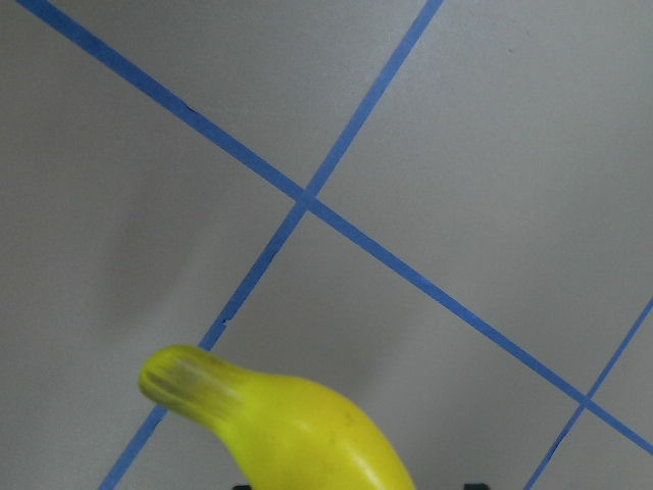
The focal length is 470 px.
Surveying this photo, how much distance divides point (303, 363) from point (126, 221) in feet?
0.550

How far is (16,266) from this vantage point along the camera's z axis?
28.0cm

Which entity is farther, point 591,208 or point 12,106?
point 591,208

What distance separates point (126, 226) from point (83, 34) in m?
0.111

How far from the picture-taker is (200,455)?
0.354 m

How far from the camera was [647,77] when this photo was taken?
425 mm

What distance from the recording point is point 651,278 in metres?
0.497

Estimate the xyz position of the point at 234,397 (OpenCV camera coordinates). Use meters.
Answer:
(-0.030, 0.049, 0.154)

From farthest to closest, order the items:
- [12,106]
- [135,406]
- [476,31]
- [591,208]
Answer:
[591,208] → [476,31] → [135,406] → [12,106]

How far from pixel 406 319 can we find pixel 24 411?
279 mm

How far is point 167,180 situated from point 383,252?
167 millimetres

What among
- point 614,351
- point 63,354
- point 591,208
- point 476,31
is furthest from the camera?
point 614,351

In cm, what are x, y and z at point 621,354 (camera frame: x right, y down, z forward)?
(31.9, 11.6, 51.0)

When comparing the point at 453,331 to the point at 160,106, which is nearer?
the point at 160,106

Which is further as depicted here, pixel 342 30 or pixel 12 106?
pixel 342 30

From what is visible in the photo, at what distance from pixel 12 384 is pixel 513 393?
0.419 metres

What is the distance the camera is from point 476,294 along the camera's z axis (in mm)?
414

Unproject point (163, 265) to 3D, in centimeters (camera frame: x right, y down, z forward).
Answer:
(-10.7, 1.2, 31.1)

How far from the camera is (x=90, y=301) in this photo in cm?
29.9

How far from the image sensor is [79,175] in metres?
0.280

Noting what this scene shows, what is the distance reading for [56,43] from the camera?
26.0 centimetres

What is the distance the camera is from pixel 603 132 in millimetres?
422

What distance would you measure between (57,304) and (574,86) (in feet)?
1.396
